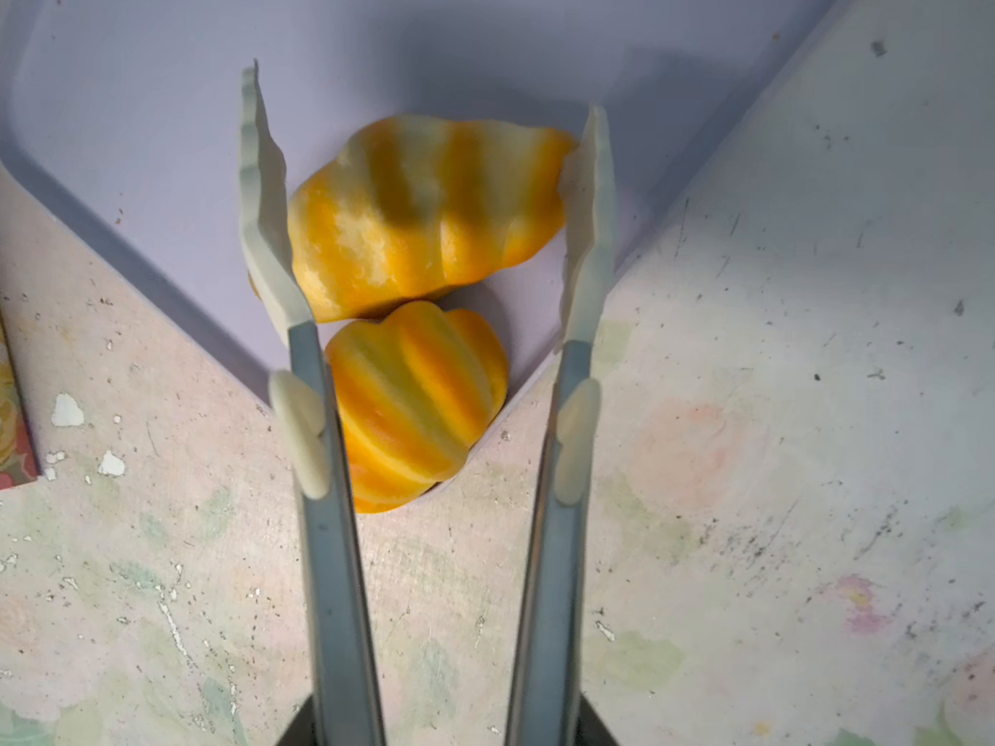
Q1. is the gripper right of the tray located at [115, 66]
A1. yes

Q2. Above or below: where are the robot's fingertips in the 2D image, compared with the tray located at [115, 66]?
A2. below

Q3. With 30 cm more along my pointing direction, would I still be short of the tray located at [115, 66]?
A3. no

